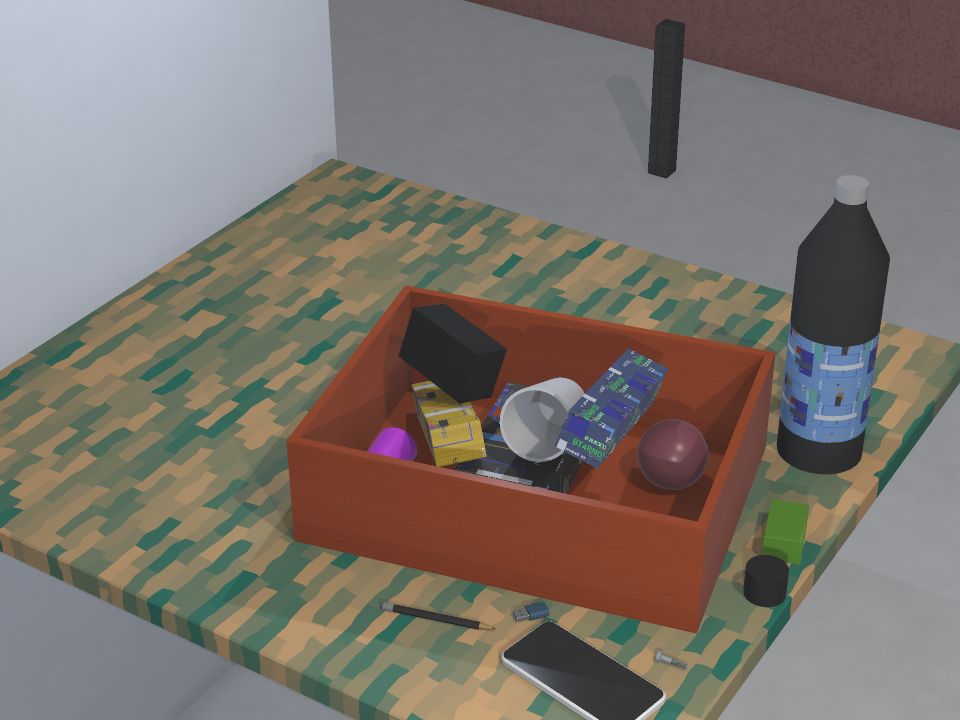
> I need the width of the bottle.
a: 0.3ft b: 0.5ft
a
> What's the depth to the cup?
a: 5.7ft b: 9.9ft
a
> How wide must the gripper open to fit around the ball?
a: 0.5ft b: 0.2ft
b
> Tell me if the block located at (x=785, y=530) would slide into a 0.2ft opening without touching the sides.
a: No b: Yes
b
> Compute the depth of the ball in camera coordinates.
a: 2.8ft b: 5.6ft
b
